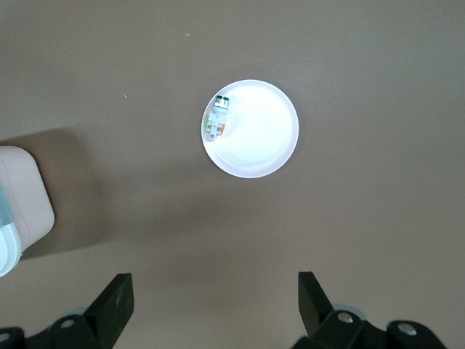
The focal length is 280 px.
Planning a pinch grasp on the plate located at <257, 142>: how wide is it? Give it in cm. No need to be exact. 18 cm
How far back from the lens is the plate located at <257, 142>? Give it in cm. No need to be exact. 55 cm
